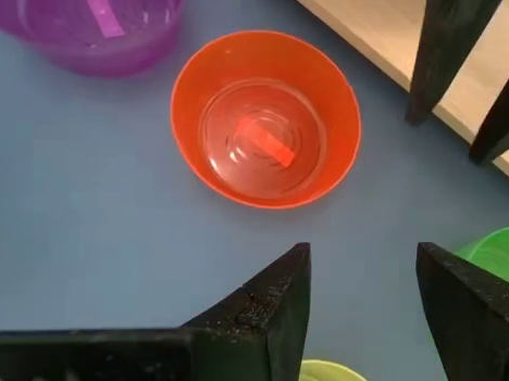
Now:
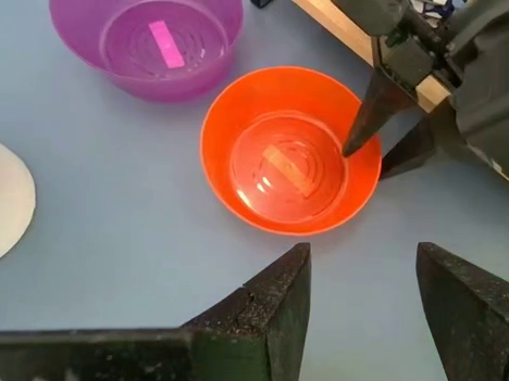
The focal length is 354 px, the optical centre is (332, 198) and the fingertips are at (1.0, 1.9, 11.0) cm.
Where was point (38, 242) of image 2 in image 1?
out of view
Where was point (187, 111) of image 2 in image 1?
[136, 85]
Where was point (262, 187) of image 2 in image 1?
[238, 159]
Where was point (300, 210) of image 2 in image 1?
[280, 182]
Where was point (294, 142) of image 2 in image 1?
[268, 112]
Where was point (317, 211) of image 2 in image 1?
[297, 182]
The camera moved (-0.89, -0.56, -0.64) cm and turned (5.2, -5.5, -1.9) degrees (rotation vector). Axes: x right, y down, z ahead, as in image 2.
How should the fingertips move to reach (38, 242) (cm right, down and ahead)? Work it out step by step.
In image 1: out of view, so can't triangulate
Estimated depth ≈ 22.0 cm
Right of the camera ≈ -18.6 cm
Down from the camera ≈ 2.8 cm
From the fingertips = (right, down, depth) − fingertips = (-18.6, 2.8, 22.0) − (1.0, 1.9, 11.0) = (-19.6, 0.9, 11.0) cm
Would the fingertips close on that exact spot? no
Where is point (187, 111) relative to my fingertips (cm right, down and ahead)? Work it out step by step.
In image 1: (136, 85)
Lens distortion: small
Corrected for the turn = (136, 85) rotated by (-5.2, 5.5, 1.9) degrees = (185, 118)
Parallax in y = 118 − 111 = 7 px, too small to triangulate
Estimated depth ≈ 26.8 cm
Right of the camera ≈ -11.1 cm
Down from the camera ≈ -6.7 cm
From the fingertips = (right, down, depth) − fingertips = (-11.1, -6.7, 26.8) − (1.0, 1.9, 11.0) = (-12.1, -8.6, 15.8) cm
Would the fingertips close on that exact spot? no
